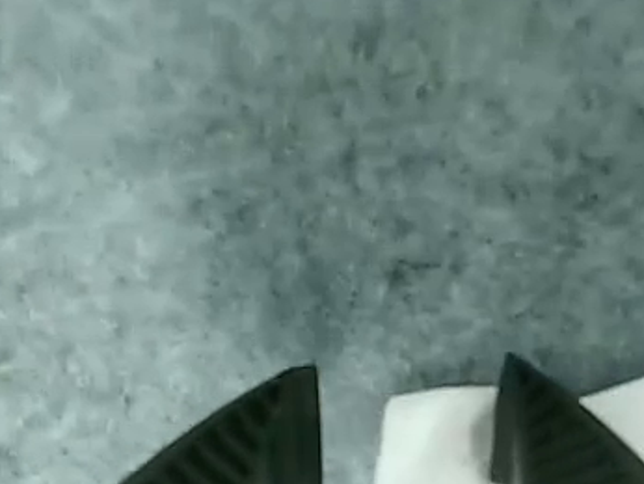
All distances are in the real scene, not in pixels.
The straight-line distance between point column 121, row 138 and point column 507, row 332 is 3 inches.
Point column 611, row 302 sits 6 inches from the camera.
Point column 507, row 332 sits 6 inches from the camera.
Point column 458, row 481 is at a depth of 6 inches.
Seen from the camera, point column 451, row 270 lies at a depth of 6 inches.
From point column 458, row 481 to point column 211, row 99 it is 3 inches.
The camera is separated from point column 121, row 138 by 6 inches.
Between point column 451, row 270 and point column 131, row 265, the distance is 2 inches.
